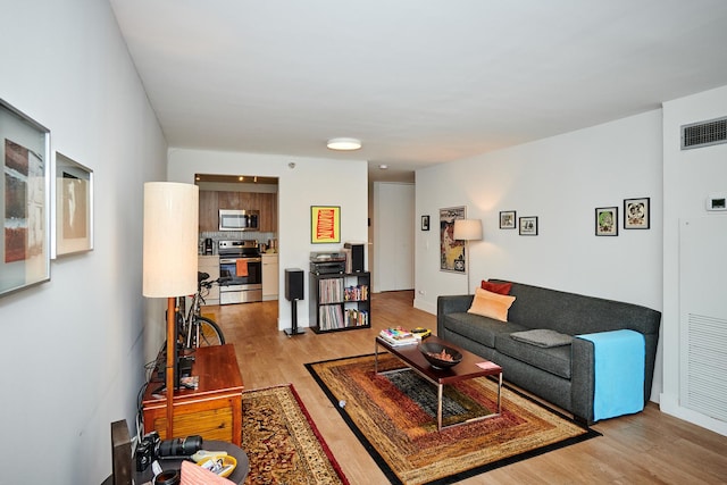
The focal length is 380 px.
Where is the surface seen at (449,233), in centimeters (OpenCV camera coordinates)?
(140, -15, 614)

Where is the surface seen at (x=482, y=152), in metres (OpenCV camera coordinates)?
(1.69, -1.28, 5.37)

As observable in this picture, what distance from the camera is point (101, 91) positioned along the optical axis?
172 cm

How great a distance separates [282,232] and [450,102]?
3311 mm

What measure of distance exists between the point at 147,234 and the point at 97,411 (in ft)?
2.56

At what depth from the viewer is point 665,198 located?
126 inches

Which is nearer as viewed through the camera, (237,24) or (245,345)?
(237,24)

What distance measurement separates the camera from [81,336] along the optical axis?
55.1 inches

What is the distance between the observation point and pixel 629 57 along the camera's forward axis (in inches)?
92.5

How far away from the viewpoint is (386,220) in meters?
8.88

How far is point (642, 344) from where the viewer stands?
313cm

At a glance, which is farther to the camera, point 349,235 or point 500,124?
point 349,235

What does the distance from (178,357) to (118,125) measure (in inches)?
59.8

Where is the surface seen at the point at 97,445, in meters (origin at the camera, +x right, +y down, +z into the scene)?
(-1.12, 0.86, 1.59)

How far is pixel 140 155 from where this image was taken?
2799 millimetres

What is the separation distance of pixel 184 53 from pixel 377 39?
1.20 meters

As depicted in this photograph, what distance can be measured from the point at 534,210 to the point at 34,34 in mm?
4703

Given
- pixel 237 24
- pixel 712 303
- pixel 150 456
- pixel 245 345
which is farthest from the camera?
pixel 245 345

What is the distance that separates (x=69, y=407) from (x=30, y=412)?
33cm

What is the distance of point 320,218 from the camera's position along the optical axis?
584 cm

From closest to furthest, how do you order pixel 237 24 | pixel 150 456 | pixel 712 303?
1. pixel 150 456
2. pixel 237 24
3. pixel 712 303

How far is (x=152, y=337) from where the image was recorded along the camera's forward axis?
3336 mm
